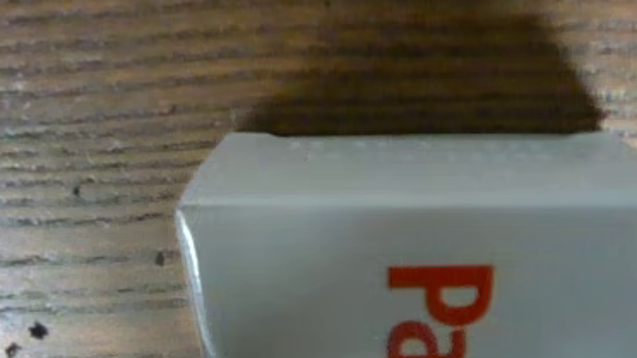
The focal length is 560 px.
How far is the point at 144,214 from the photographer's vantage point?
0.275 ft

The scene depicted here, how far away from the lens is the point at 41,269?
8.9 centimetres

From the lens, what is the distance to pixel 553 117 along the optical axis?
7.2 centimetres

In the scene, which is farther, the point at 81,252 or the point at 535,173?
the point at 81,252

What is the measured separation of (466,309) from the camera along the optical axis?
5.8 centimetres

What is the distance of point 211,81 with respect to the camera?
0.075m

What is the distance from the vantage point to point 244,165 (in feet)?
0.215

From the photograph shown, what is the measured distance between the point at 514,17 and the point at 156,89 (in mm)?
47

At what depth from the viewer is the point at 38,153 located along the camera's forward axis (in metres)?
0.082

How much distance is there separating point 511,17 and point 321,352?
0.152 feet

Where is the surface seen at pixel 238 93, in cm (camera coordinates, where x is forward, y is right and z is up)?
(7.6, -1.0, 1.1)

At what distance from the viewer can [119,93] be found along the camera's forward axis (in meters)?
0.077

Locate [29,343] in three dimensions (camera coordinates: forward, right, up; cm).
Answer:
(9.5, -4.7, -2.7)

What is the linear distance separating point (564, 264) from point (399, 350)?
0.020m

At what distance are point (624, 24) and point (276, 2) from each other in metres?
0.043

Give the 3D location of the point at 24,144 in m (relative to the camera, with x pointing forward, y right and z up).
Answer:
(0.081, -0.039, 0.004)

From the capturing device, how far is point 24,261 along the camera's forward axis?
0.089 m

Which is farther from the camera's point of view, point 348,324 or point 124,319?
point 124,319

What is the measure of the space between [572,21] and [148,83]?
55 mm

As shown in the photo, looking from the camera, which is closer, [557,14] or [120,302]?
[557,14]
